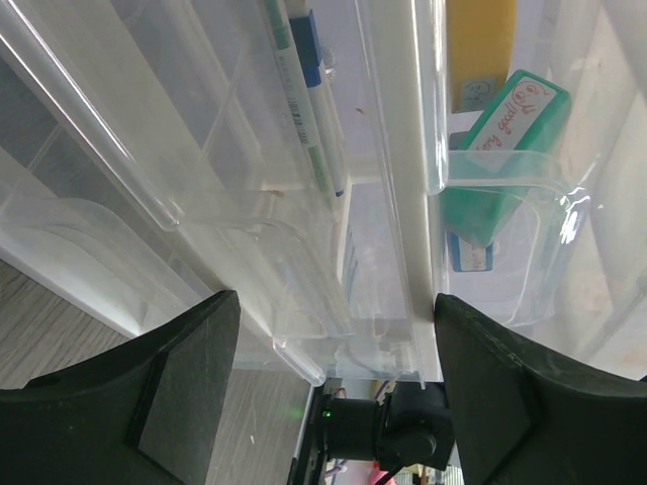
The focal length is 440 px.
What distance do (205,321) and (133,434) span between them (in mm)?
40

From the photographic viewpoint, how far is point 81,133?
3.46 inches

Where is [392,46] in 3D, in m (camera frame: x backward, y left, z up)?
(-0.067, -0.011, 0.030)

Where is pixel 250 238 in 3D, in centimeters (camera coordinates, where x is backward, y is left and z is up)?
(-13.1, 2.2, 0.1)

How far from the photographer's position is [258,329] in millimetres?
174

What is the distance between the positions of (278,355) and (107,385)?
0.128m

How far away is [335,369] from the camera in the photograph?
0.207 metres

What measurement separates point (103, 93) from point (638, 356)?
0.600 feet

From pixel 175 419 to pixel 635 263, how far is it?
131 millimetres

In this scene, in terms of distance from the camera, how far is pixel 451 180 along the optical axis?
98mm

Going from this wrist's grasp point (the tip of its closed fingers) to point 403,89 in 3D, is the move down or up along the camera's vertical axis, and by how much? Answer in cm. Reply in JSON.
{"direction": "up", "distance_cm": 4.4}

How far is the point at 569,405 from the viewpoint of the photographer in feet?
0.193

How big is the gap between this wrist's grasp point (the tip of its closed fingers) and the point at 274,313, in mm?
30

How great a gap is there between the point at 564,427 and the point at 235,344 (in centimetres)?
10.5

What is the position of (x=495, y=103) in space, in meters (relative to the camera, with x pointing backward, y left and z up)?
(-0.113, -0.046, 0.037)

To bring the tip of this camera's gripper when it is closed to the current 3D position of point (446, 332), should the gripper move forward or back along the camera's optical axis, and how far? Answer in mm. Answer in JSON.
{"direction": "back", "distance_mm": 22}

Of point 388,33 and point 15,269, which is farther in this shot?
point 15,269

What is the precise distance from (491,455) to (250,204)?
0.284ft

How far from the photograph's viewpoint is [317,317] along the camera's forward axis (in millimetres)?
170

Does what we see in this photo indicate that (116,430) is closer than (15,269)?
Yes

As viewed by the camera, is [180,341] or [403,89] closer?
[403,89]

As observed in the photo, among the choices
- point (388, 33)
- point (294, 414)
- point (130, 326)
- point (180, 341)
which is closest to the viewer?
point (388, 33)

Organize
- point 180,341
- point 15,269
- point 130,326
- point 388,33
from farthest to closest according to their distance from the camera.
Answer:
point 130,326
point 15,269
point 180,341
point 388,33

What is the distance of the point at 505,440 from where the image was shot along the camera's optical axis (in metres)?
0.081

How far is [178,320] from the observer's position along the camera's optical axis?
0.111 meters

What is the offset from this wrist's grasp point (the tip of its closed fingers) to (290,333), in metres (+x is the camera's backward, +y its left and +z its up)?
(-0.031, 0.016, -0.019)

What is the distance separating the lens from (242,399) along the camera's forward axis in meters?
0.313
